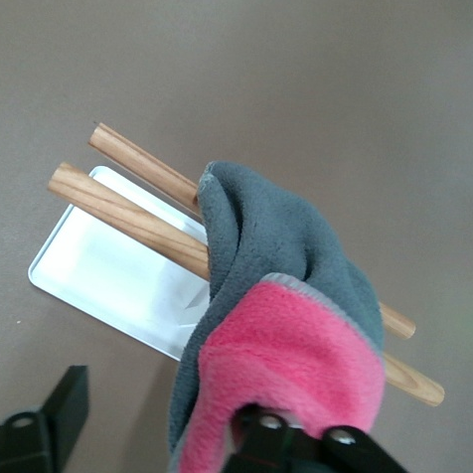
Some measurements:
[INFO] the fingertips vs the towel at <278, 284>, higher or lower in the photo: Lower.
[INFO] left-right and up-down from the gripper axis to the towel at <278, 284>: Right: 48 mm / up: 45 mm.
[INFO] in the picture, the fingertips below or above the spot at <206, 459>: Above.
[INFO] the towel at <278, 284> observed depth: 153 mm.
